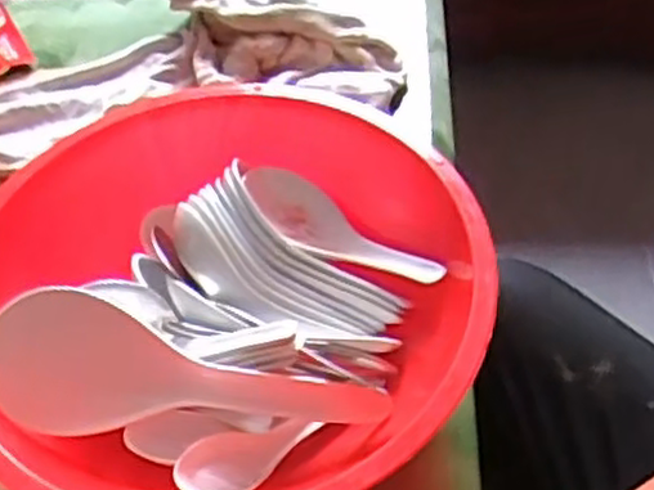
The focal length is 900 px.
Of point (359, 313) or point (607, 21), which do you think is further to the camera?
point (607, 21)

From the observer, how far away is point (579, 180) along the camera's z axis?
145.6cm

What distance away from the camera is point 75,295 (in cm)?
40.4

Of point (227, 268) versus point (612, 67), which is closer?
point (227, 268)

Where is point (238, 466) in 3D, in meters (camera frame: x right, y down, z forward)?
(-0.042, 0.104, 0.419)

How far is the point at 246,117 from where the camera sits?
1.615 ft

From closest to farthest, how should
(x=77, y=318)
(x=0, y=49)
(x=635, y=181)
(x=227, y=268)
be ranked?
(x=77, y=318) → (x=227, y=268) → (x=0, y=49) → (x=635, y=181)

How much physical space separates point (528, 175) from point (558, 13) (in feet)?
0.823

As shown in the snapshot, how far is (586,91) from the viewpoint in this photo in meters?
1.373

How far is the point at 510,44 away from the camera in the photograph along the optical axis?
129.0 cm

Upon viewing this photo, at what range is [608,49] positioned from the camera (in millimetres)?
1349

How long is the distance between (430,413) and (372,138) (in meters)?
0.171

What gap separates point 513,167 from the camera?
55.48 inches

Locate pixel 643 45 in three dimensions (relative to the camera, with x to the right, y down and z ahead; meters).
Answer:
(0.461, -0.289, 1.351)

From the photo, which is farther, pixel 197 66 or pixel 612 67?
pixel 612 67

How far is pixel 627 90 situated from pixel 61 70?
1.006 m

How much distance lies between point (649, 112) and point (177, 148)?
3.602 ft

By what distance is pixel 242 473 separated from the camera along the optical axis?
0.418m

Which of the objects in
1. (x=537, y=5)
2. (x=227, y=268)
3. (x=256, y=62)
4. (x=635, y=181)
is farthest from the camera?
(x=635, y=181)

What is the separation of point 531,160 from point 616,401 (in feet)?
3.071

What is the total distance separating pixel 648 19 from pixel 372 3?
2.459ft

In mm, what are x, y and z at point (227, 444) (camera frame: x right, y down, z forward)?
(-47, 94, 420)

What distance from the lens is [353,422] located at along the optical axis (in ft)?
1.352
